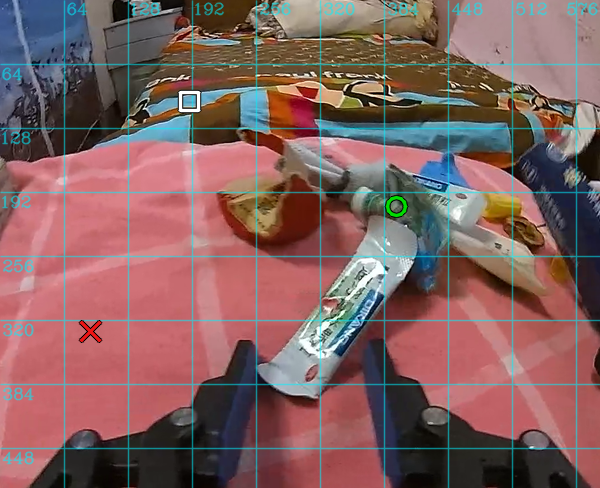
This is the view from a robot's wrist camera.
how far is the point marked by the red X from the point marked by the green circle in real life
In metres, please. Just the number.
0.144
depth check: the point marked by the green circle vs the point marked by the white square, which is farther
point marked by the white square
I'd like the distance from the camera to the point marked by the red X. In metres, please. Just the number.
0.123
